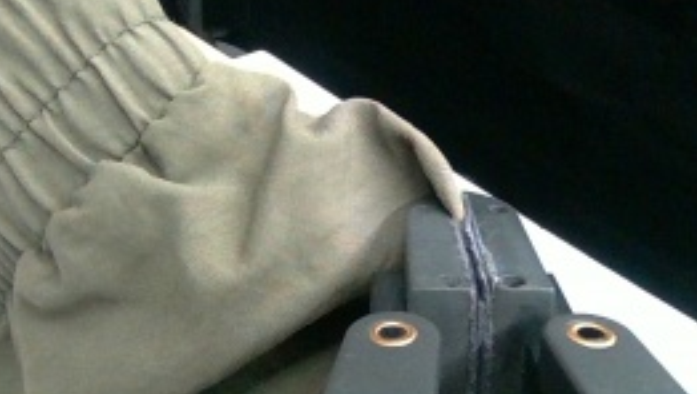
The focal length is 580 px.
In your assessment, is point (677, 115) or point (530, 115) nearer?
point (677, 115)

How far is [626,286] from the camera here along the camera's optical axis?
0.373 meters

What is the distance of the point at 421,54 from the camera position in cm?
95.5

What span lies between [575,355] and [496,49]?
86.6cm

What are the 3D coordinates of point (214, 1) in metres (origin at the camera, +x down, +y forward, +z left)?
(-0.406, 1.237, 0.275)

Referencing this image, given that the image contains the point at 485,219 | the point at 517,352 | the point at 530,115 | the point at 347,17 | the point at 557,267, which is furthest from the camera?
the point at 347,17

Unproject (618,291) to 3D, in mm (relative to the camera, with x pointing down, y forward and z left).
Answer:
(63, 366, -179)

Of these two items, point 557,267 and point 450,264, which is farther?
point 557,267

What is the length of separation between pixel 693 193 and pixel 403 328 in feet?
2.783

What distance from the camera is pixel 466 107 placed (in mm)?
937

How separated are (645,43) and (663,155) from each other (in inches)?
6.25

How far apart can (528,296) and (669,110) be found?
797mm

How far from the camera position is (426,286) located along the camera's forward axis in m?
0.080

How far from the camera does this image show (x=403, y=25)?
96.0 cm

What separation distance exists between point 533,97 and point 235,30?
0.657 meters

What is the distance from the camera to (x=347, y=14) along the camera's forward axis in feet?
3.369

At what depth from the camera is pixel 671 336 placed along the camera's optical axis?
346 millimetres

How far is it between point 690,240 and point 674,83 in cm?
23.3

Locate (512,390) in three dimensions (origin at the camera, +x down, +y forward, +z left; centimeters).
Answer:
(2.8, 8.2, -2.4)

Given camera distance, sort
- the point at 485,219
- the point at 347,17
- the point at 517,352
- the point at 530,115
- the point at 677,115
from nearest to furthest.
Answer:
1. the point at 517,352
2. the point at 485,219
3. the point at 677,115
4. the point at 530,115
5. the point at 347,17

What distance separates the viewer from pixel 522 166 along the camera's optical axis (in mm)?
916

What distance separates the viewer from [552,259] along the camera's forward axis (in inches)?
14.57

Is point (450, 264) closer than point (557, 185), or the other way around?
point (450, 264)
